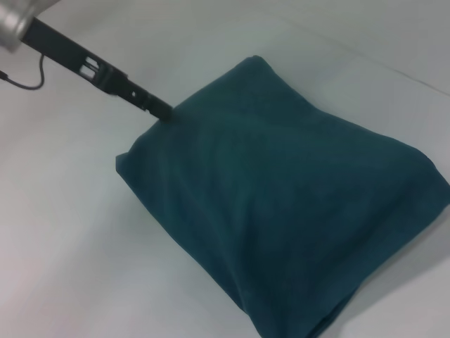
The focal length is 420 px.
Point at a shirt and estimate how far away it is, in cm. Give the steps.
Position in the image: (281, 205)
Opposite edges: (199, 263), (352, 123)
Size in pixels = sqrt((352 - 199)^2 + (263 - 123)^2) = 207 px
Actual size: about 21.8 cm
Depth = focal length * actual size / size in pixels = 420 * 21.8 / 207 = 44.2 cm
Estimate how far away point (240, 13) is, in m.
0.64
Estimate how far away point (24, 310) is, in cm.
42.6
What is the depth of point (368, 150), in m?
0.42
